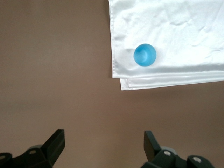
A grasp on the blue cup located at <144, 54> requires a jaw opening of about 0.078 meters.
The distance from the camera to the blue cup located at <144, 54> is 0.480 meters.
